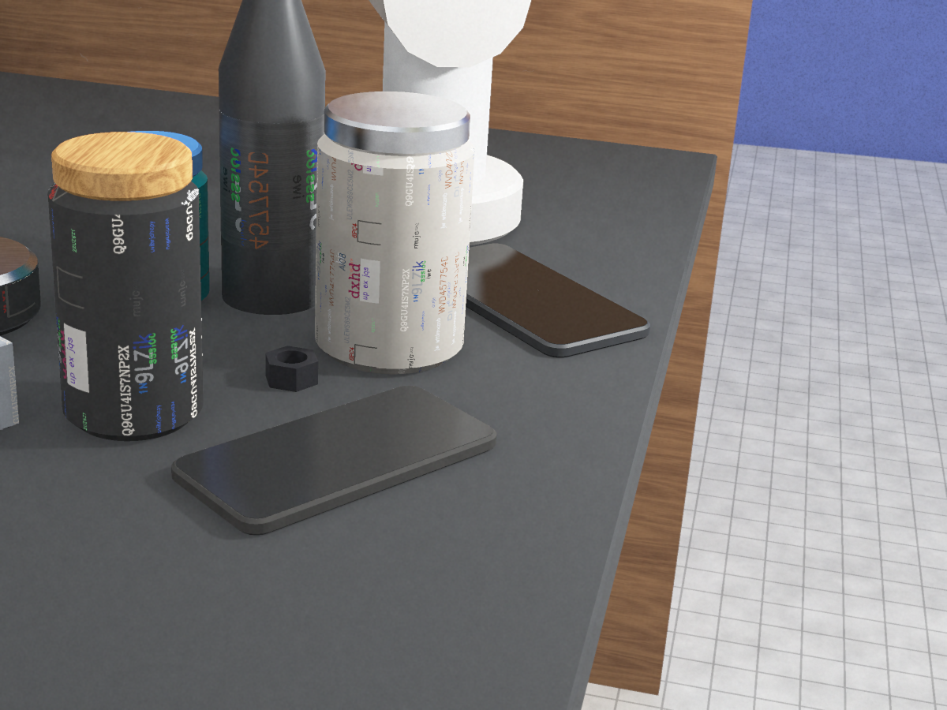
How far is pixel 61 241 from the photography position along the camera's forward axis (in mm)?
652

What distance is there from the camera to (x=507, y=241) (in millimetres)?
981

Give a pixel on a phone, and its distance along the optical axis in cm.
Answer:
[331, 458], 66.9 cm

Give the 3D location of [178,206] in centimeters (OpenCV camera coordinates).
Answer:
(-13.4, -6.8, 65.2)

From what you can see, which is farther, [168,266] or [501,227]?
[501,227]

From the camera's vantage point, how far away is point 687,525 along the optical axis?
183.0 cm

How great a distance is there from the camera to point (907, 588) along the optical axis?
1.73 m

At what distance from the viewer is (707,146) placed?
126.9 cm

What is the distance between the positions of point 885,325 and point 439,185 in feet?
6.24

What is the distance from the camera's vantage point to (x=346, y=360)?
773 millimetres

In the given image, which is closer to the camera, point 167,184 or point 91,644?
point 91,644

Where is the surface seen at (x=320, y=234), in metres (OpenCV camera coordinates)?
(-0.082, -0.064, 0.764)

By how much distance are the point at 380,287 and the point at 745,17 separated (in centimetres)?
60.1

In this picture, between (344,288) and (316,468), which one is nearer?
(316,468)

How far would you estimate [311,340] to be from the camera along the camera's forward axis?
2.661ft

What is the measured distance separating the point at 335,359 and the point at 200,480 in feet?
0.52

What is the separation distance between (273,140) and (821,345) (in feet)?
5.71

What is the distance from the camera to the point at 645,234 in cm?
101.1
